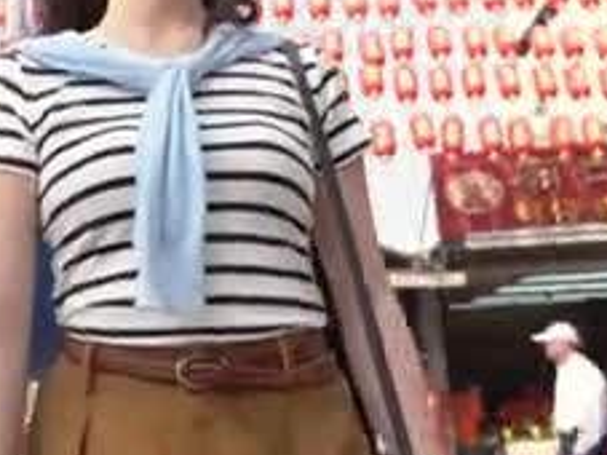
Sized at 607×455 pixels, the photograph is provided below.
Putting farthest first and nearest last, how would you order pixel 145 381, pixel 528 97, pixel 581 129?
pixel 528 97 → pixel 581 129 → pixel 145 381

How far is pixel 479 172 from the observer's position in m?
14.9

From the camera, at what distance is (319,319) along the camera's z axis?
160 centimetres

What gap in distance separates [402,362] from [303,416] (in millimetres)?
219

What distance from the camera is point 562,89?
13.7 m

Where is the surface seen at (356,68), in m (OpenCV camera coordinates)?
(0.57, -1.71, 13.03)

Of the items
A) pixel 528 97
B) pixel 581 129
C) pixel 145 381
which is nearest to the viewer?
pixel 145 381

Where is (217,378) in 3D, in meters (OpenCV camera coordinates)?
(-0.10, 0.18, 1.47)

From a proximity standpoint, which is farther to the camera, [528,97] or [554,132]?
[528,97]

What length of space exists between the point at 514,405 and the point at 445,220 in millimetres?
5931

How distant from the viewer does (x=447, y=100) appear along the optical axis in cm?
1324

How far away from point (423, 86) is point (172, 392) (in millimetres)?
12202

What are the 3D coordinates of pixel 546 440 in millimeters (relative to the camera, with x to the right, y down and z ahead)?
(3279, 2866, 17017)

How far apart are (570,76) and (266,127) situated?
12.5m

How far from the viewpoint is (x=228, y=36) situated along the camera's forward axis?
5.65 feet

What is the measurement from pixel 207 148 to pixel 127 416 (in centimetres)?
35

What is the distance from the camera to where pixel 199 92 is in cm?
161

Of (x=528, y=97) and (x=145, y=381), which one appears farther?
(x=528, y=97)

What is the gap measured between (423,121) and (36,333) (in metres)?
12.1

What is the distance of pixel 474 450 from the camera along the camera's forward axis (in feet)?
54.8

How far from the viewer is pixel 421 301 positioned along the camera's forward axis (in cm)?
1507

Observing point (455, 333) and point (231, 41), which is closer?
point (231, 41)

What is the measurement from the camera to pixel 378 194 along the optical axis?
47.5 feet
